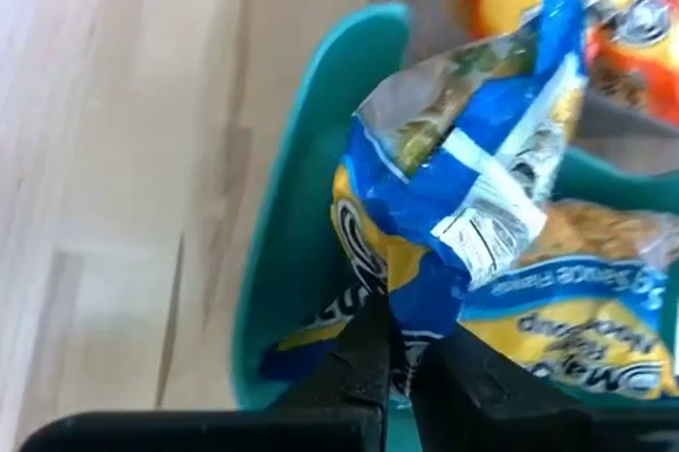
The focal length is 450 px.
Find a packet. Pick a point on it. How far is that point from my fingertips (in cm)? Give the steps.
Where the fingertips would meet: pixel (410, 323), depth ≈ 10.9 cm
Packet: pixel (565, 315), depth ≈ 18.1 cm
Ahead = object depth - fingertip depth = 18.1 - 10.9 = 7.2 cm
Right of the fingertips ≈ 7.0 cm
Down from the fingertips ≈ 0.9 cm
Distance = √(ahead² + right² + down²) = √(7.2² + 7.0² + 0.9²) = 10.1 cm
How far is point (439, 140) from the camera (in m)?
0.10
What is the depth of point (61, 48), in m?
0.17
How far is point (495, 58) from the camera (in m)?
0.10
